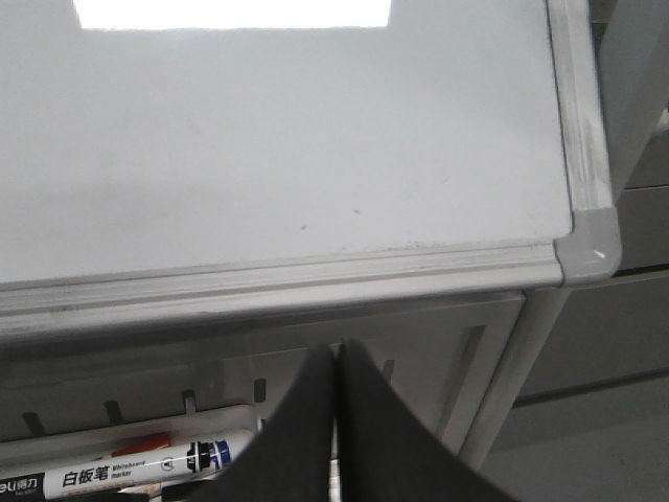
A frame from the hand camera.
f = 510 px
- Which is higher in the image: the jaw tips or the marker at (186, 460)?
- the jaw tips
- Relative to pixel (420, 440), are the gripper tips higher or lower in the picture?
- higher
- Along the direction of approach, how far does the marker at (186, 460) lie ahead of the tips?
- 124 millimeters
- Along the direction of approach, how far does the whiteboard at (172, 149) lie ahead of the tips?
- 94 millimeters
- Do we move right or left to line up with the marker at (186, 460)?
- left
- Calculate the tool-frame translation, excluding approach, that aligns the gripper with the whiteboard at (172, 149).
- left 61 millimeters and up 35 millimeters
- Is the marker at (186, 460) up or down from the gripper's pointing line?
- down
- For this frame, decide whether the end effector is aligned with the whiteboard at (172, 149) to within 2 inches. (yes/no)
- no
